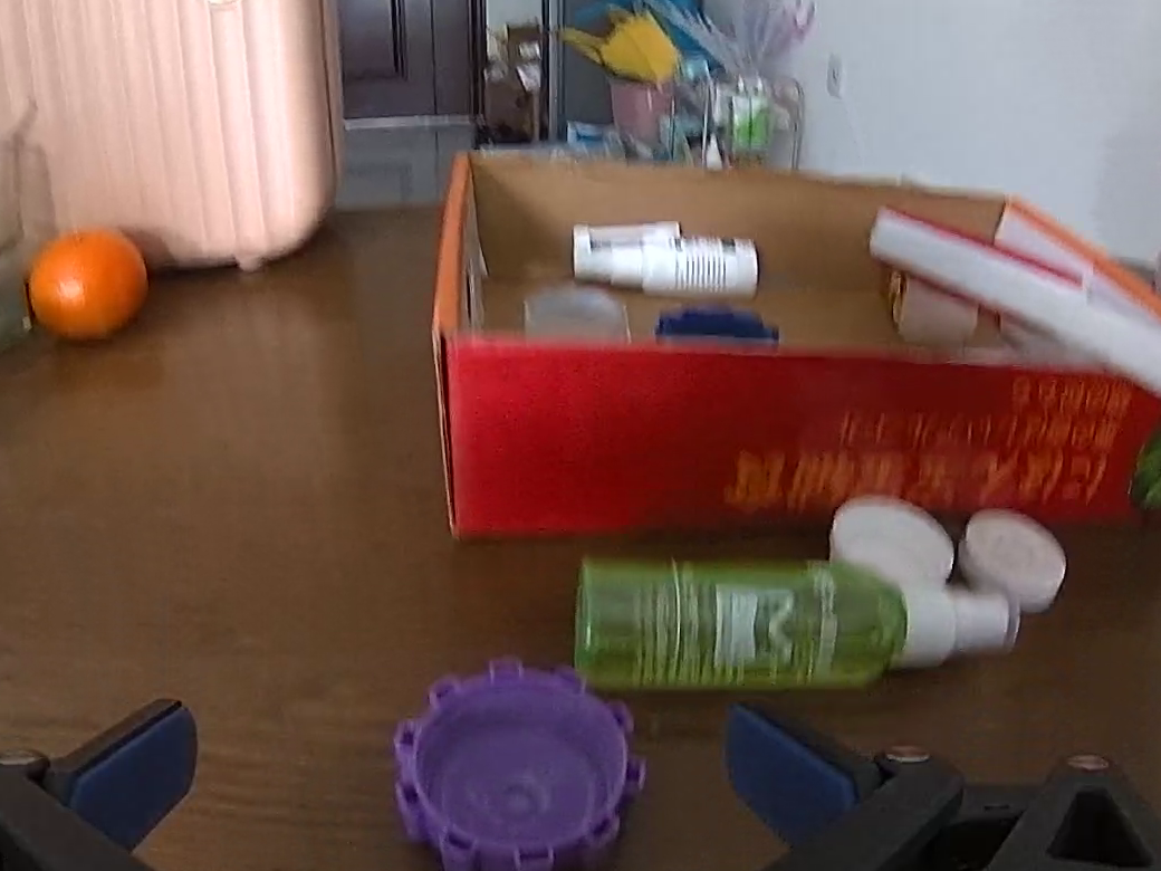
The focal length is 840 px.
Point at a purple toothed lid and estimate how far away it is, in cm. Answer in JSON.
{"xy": [515, 791], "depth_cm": 18.1}
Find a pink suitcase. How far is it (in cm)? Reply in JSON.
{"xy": [112, 79], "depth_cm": 38.6}
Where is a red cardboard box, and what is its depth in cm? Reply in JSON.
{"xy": [802, 439], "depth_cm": 23.9}
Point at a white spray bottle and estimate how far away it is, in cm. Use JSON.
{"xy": [664, 259], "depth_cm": 41.2}
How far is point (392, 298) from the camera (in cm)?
42.9
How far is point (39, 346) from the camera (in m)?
0.406
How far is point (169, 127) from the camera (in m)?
0.408
